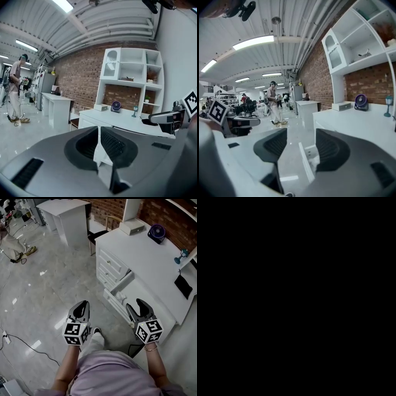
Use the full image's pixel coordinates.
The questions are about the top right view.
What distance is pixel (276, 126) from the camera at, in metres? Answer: Roughly 1.96 metres.
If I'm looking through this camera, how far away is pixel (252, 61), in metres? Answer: Roughly 2.18 metres.
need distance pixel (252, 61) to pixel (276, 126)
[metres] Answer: Roughly 3.13 metres.
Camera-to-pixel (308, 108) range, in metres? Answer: Roughly 1.58 metres.
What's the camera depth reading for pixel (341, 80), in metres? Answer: Roughly 0.77 metres.
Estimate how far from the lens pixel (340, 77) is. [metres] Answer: Roughly 0.76 metres.
